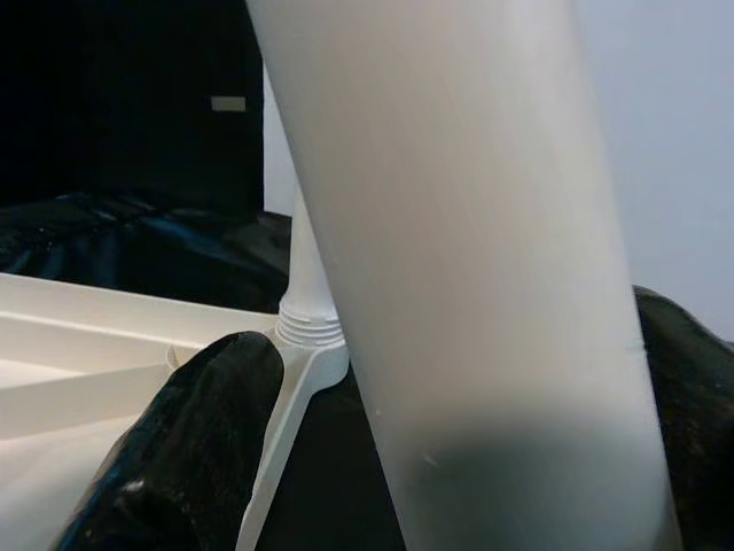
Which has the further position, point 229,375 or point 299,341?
point 299,341

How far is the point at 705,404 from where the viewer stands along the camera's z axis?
0.201 feet

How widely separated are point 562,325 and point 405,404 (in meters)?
0.02

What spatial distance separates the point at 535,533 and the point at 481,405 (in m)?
0.02

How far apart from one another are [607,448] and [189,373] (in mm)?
63

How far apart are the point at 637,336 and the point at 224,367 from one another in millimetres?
63

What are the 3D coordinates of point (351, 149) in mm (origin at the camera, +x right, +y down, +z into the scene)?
(-2, -16, 61)

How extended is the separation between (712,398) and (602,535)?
0.02 m

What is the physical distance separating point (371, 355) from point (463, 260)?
2.0 centimetres

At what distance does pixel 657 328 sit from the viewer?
0.07 m

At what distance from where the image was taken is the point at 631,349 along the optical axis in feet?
0.20

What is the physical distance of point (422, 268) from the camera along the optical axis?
0.197 feet

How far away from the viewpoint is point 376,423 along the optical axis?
7.0 centimetres

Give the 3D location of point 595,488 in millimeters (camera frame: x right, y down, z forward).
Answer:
(30, 28, 60)

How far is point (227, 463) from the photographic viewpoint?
6.7cm

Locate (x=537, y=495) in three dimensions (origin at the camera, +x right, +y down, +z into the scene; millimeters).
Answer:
(22, 29, 60)

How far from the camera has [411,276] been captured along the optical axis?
0.06m

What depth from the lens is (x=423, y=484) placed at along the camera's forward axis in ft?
0.22

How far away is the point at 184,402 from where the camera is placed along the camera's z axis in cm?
6.9
